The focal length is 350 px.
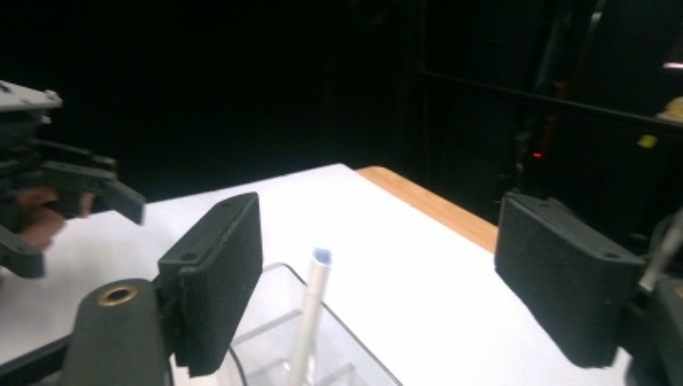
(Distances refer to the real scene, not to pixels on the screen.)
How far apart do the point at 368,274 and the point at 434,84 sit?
3.969 feet

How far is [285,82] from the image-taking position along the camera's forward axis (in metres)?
1.043

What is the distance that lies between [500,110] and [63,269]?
5.052 feet

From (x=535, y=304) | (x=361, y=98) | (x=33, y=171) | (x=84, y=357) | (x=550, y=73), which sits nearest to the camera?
(x=84, y=357)

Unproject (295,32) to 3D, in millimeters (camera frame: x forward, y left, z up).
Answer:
(1005, 131, 461)

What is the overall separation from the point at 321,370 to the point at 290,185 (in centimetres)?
40.4

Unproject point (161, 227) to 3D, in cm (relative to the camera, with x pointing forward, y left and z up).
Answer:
(46.5, 23.8, -4.7)

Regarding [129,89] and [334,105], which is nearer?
[129,89]

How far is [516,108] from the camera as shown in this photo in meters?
1.452

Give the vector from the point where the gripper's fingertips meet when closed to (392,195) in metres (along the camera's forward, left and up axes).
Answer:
(0.480, -0.078, 0.002)

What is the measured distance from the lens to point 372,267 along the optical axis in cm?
41.6

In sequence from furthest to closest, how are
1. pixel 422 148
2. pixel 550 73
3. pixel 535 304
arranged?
pixel 550 73 → pixel 422 148 → pixel 535 304

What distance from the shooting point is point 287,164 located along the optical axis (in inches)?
45.35

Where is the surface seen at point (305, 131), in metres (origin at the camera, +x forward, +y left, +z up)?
(1.151, 0.117, 0.203)

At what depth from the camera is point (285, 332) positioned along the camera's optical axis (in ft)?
0.790

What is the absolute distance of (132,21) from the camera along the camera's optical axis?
0.746 m

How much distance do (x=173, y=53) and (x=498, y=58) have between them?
121.2 centimetres

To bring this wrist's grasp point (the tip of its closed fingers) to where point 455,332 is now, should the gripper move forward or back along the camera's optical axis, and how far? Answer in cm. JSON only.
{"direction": "forward", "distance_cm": 22.3}

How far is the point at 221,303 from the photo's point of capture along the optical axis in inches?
2.87

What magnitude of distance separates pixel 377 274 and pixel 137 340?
1.215 ft

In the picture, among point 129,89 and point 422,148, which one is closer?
point 129,89

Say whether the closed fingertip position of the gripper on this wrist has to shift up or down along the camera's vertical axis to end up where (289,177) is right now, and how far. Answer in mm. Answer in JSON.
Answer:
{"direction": "up", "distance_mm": 34}

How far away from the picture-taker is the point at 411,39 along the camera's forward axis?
4.284ft

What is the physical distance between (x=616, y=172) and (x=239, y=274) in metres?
1.862

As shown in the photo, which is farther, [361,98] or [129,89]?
[361,98]

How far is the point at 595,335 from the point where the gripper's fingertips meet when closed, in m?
0.064

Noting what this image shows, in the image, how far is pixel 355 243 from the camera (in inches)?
18.09
